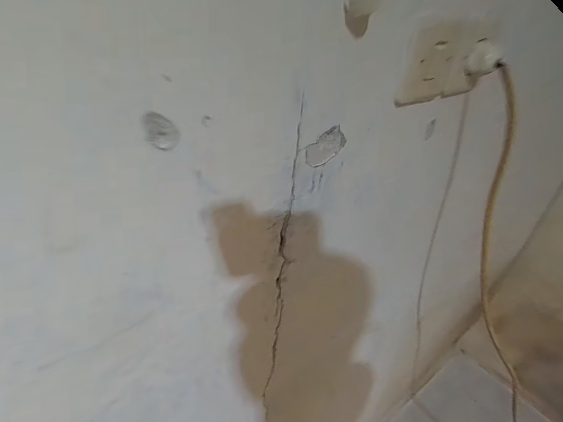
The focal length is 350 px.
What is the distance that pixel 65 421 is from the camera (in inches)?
11.77

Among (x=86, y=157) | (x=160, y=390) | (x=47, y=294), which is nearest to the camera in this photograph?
(x=86, y=157)

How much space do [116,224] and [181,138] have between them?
0.073m

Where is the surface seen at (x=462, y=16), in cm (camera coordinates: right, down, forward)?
(17.0, -18.2, 32.5)

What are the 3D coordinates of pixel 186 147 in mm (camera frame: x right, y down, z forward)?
(-66, -44, 240)

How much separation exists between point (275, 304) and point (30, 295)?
0.840 feet

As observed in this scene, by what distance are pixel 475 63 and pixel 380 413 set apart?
1.440 meters

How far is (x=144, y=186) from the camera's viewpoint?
23.2 cm

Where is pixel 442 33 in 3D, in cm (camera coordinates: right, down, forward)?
(15.2, -16.8, 32.8)

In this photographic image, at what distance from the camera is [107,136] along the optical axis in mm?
210

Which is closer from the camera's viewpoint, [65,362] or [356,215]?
[65,362]

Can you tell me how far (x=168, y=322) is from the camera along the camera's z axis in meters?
0.317

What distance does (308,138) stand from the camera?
0.309 meters

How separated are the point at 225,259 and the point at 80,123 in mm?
169

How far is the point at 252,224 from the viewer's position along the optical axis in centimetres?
32.3

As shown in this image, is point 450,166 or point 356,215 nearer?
point 450,166

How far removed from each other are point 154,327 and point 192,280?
55 millimetres

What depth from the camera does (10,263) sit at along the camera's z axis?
0.204 meters

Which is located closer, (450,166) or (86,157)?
(86,157)

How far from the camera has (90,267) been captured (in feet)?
0.788

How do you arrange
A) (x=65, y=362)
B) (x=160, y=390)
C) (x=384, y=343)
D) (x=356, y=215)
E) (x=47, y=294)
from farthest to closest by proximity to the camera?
(x=384, y=343), (x=356, y=215), (x=160, y=390), (x=65, y=362), (x=47, y=294)

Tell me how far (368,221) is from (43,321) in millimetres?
667

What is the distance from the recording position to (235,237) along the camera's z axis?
319 mm
